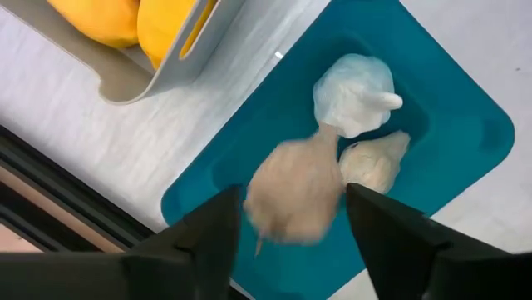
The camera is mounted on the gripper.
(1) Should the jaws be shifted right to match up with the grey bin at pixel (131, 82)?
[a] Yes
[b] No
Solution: [b]
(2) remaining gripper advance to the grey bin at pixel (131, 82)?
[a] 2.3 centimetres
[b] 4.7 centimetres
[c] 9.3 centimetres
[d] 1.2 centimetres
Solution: [c]
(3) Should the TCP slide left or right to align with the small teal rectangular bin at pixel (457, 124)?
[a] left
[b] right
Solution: [b]
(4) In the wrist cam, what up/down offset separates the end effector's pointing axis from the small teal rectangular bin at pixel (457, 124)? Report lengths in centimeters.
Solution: up 0.4 centimetres
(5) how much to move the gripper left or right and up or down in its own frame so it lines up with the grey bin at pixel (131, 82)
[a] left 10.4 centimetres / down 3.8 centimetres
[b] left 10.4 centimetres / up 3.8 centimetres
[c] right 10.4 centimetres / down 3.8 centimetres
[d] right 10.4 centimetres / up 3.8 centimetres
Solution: [b]
